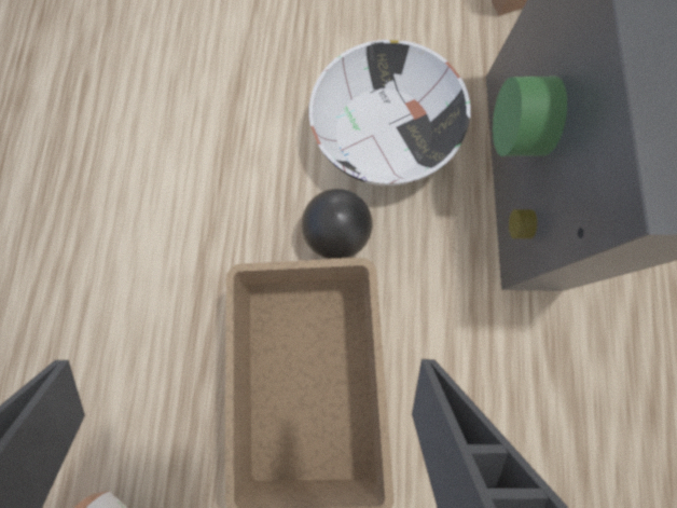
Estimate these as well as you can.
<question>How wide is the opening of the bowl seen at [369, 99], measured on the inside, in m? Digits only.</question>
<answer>0.085</answer>
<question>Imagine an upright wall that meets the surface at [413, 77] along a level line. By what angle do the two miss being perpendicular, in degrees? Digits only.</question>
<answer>56</answer>
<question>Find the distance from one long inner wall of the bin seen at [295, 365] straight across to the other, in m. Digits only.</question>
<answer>0.066</answer>
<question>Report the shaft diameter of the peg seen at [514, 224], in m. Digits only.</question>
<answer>0.014</answer>
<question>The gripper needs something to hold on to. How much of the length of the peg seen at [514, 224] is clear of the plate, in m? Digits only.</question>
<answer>0.008</answer>
